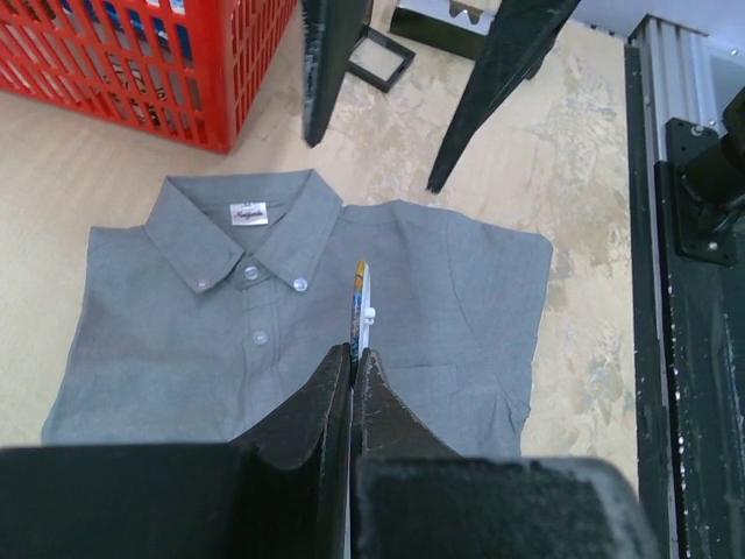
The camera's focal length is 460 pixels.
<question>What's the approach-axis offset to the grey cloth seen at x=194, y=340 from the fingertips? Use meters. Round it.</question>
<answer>0.13 m.</answer>
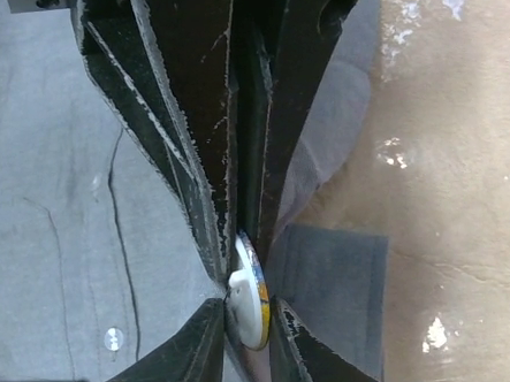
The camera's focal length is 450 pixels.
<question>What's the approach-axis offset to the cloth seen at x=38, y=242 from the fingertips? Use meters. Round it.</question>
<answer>0.11 m.</answer>
